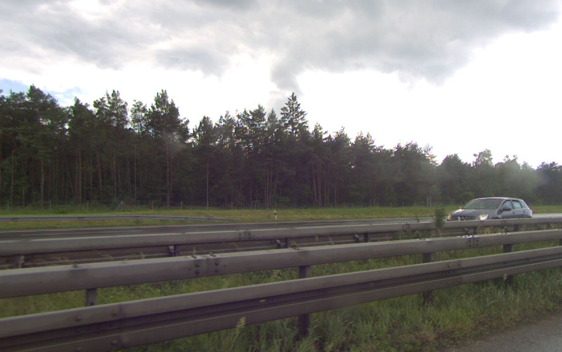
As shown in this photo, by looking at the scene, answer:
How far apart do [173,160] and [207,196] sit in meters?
8.87

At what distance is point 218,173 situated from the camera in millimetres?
56761

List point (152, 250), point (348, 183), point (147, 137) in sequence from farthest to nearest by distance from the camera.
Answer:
1. point (348, 183)
2. point (147, 137)
3. point (152, 250)

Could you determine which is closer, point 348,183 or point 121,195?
point 121,195

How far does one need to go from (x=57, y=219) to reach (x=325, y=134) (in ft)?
194

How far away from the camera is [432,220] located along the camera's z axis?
338 inches

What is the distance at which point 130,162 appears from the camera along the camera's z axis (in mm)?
55445

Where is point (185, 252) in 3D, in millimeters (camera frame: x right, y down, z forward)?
(-1503, 1151, 5616)

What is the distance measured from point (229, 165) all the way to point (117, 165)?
1511 cm

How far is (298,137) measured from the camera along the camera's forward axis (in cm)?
5969

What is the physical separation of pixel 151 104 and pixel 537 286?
47679 mm

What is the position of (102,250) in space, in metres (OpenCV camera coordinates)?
(-2.49, 0.99, 4.91)

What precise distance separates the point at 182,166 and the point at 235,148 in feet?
27.8

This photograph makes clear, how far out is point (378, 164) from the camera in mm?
66473

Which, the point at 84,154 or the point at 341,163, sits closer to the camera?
the point at 84,154

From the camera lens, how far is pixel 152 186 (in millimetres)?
48400

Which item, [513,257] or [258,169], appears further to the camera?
[258,169]

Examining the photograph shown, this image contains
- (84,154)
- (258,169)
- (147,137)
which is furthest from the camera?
(258,169)

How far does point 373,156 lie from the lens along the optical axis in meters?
68.2

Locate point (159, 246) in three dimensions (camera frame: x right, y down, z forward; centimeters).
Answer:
(-183, 102, 539)

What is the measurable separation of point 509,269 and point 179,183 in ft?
159

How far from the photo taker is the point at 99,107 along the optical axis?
44.2 meters

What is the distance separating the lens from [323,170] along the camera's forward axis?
201 ft
